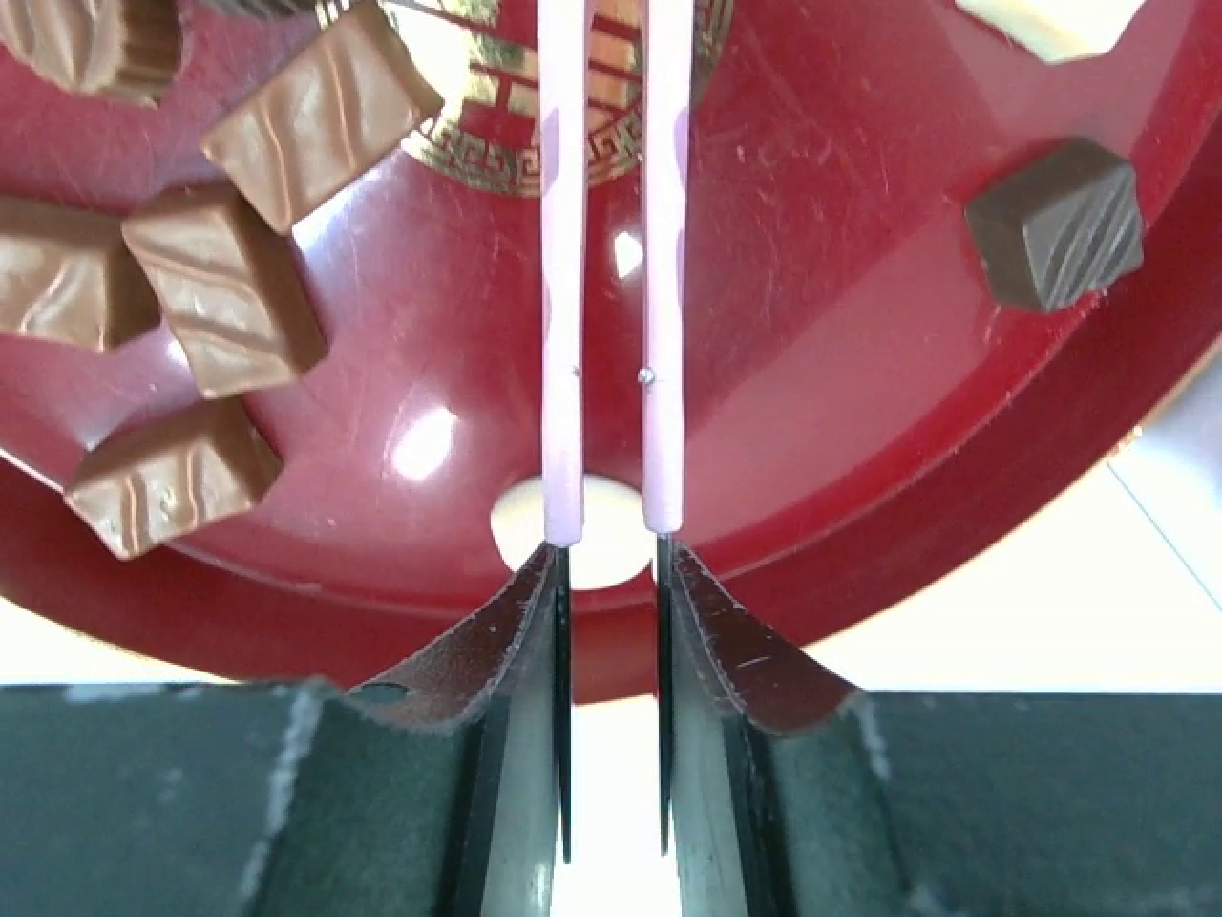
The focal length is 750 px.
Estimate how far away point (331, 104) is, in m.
0.114
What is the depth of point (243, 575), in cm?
17.4
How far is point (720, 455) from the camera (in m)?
0.179
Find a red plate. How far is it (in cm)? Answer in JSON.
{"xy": [884, 419], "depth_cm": 17.9}
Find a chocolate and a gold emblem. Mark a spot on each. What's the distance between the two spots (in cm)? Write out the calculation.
Chocolate: at (350, 96), depth ≈ 11.4 cm
Gold emblem: at (468, 46), depth ≈ 12.5 cm
Offset across the image ≈ 2.1 cm
Depth offset = 12.5 − 11.4 = 1.1 cm
Distance = √(offset across the image² + depth offset²) = √(2.1² + 1.1²) = 2.4 cm
